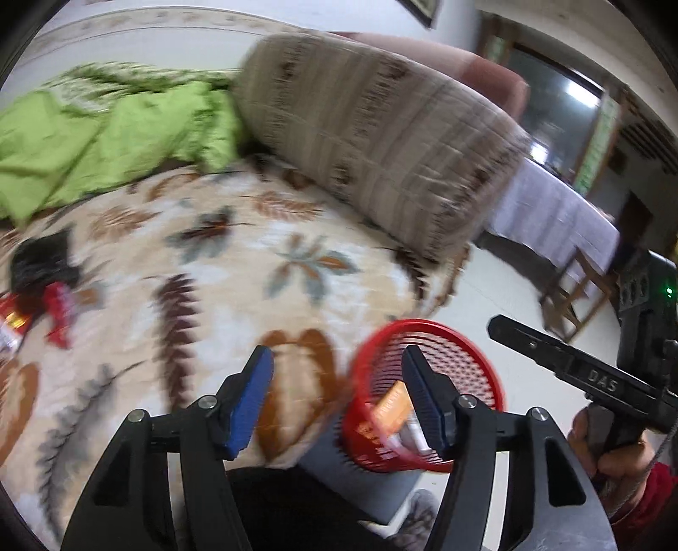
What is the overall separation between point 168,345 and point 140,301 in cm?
8.3

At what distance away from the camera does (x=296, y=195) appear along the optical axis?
1.891ft

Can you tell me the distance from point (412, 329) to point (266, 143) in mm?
635

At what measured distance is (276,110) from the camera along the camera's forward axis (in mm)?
544

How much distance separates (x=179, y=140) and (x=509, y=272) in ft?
6.433

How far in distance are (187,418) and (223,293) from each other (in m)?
0.256

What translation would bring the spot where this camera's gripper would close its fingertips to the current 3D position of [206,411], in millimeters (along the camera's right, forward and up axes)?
(-41, -63, -6)

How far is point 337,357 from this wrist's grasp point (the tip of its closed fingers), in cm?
16.9

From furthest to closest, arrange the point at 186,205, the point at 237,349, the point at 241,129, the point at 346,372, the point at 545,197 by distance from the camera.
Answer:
the point at 545,197 → the point at 241,129 → the point at 186,205 → the point at 346,372 → the point at 237,349

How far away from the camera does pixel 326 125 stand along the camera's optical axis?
1.620 feet

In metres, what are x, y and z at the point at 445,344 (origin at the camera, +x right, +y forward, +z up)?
(0.155, 0.346, -0.089)

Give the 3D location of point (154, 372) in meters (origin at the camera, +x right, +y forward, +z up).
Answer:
(-0.181, 0.200, -0.089)

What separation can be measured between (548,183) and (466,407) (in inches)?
73.98

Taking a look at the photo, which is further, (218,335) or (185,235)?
(185,235)

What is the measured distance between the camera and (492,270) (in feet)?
4.924

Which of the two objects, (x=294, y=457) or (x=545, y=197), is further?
(x=545, y=197)

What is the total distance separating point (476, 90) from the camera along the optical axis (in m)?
0.468

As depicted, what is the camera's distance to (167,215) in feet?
1.305

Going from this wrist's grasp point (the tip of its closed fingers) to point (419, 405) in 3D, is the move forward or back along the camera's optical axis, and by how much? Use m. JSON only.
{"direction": "back", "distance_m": 0.046}

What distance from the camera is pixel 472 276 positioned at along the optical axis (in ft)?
4.534

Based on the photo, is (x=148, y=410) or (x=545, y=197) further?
(x=545, y=197)

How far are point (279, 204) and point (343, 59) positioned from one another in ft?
1.165

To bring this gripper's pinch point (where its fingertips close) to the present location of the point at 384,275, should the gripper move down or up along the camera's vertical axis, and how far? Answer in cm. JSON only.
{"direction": "up", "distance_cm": 4.6}

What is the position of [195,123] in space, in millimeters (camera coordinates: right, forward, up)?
(-406, 556, 452)

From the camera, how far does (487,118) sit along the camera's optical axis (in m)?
0.312

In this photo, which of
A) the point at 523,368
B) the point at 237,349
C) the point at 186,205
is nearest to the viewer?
the point at 237,349

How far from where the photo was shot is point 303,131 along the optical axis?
538 millimetres
